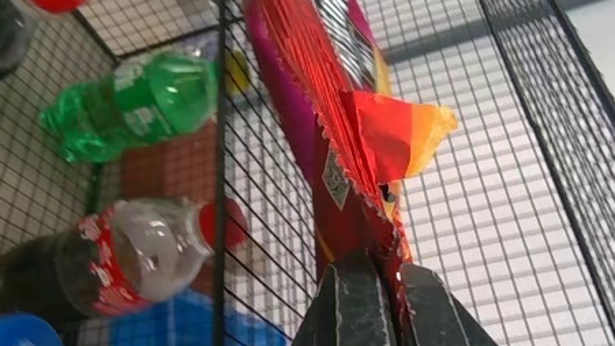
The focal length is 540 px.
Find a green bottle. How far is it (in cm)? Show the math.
Position in the image: (158, 100)
Opposite edges: (120, 68), (146, 144)
Span in pixels = √((146 − 120)² + (144 − 68)²) = 80 px
Actual span ≈ 5.8 cm
Depth = focal length × actual span ÷ span in pixels = 540 × 5.8 ÷ 80 = 39.1 cm
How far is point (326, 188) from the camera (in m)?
0.110
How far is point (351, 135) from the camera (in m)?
0.115
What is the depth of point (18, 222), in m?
0.353
